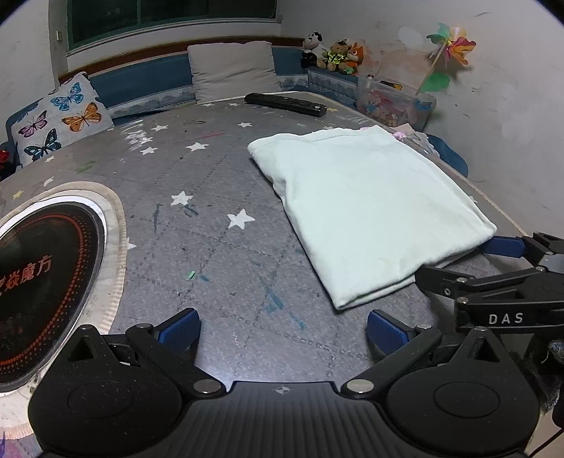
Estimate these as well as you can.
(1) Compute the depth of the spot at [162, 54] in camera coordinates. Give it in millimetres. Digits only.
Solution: 1382
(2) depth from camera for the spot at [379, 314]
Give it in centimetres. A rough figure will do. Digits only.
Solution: 14
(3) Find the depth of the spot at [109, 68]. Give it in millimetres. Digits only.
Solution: 1194
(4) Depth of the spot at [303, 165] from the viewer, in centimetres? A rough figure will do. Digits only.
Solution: 25
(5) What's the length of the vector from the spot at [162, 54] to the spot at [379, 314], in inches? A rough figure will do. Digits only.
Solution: 85
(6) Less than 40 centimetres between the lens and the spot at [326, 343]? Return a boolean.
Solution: True
